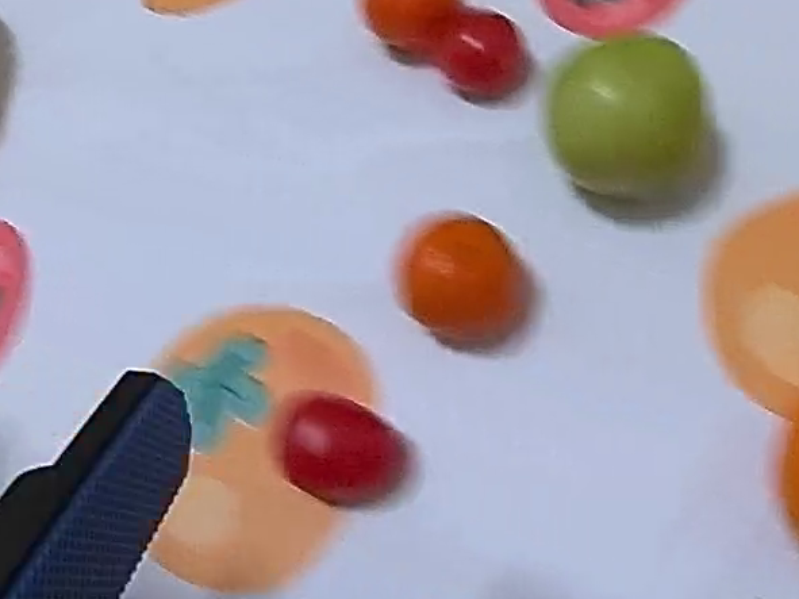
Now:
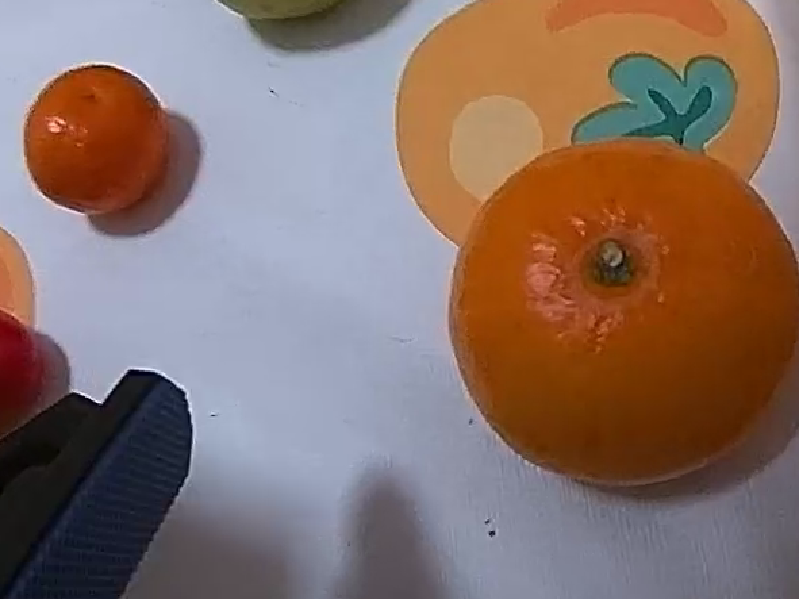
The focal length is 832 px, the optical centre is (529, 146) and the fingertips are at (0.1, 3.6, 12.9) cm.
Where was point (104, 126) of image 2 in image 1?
[484, 273]
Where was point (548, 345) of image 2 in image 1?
out of view
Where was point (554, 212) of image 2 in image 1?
out of view
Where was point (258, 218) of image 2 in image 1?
[598, 359]
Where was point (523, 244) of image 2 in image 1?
out of view
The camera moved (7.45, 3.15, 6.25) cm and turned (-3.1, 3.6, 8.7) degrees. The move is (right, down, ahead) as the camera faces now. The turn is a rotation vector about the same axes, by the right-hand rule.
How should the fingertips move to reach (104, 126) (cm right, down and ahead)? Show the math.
Same point in image 1: (484, 273)
Lens distortion: too large to triangulate
Depth ≈ 17.4 cm
Right of the camera ≈ -9.8 cm
Down from the camera ≈ -0.5 cm
Offset = (right, down, depth) - fingertips = (-9.8, -0.5, 17.4) - (0.1, 3.6, 12.9) = (-9.9, -4.1, 4.5) cm
Between the fingers? no
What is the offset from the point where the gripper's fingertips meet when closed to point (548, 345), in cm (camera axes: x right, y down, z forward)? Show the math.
Same point in image 1: out of view, so can't triangulate
Depth ≈ 11.8 cm
Right of the camera = (x - centre x) · depth / focal length = (548 - 529) · 11.8 / 832 = 0.3 cm
Down from the camera = (y - centre y) · depth / focal length = (345 - 146) · 11.8 / 832 = 2.8 cm
Offset = (right, down, depth) - fingertips = (0.3, 2.8, 11.8) - (0.1, 3.6, 12.9) = (0.2, -0.8, -1.1) cm
Between the fingers? maybe
